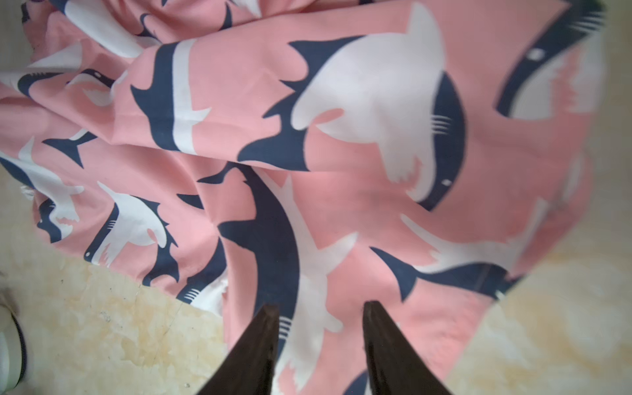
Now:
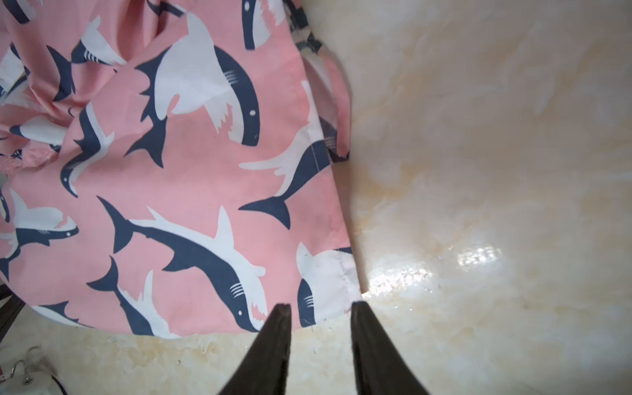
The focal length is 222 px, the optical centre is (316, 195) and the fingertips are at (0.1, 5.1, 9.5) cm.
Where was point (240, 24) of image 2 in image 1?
[505, 70]
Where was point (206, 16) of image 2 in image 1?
[449, 24]
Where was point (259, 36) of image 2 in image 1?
[528, 106]
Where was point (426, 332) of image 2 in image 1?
out of view
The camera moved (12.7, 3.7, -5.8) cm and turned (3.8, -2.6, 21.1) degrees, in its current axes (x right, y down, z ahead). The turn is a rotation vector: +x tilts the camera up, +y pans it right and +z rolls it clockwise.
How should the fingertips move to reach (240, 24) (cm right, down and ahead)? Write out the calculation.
In image 1: (505, 70)
Lens distortion: small
Without the rotation = (505, 70) rotated by (-3.8, 2.6, -21.1) degrees = (458, 25)
Parallax in x = 458 - 240 = 218 px
Pixels from centre = 458 - 316 = 142 px
Depth = (focal length * move right - pixels from centre * move ahead) / parallax = (222 * 12.7 - 142 * (-5.8)) / 218 = (2819.4 - (-823.6)) / 218 = 3643 / 218 = 16.7 cm
Right of the camera ≈ -5.8 cm
Down from the camera ≈ -12.0 cm
Offset = (right, down, depth) - fingertips = (-5.8, -12.0, 16.7) - (0.1, 5.1, 9.5) = (-5.9, -17.1, 7.2) cm
Between the fingers? no
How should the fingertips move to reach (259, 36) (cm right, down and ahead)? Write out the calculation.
In image 1: (528, 106)
Lens distortion: small
Without the rotation = (528, 106) rotated by (-3.8, 2.6, -21.1) degrees = (495, 47)
Parallax in x = 495 - 259 = 236 px
Pixels from centre = 495 - 316 = 179 px
Depth = (focal length * move right - pixels from centre * move ahead) / parallax = (222 * 12.7 - 179 * (-5.8)) / 236 = (2819.4 - (-1038.2)) / 236 = 3857.6 / 236 = 16.3 cm
Right of the camera ≈ -4.3 cm
Down from the camera ≈ -10.9 cm
Offset = (right, down, depth) - fingertips = (-4.3, -10.9, 16.3) - (0.1, 5.1, 9.5) = (-4.4, -16.0, 6.8) cm
Between the fingers? no
